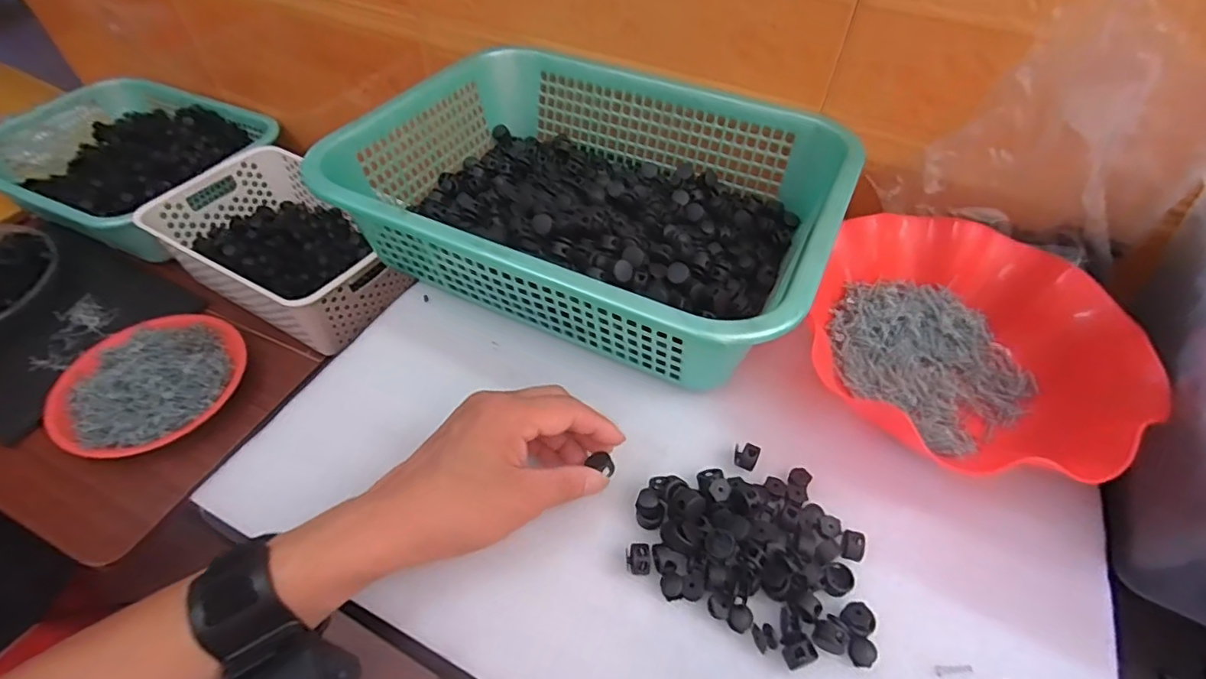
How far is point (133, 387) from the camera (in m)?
0.62
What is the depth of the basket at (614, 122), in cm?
47.6
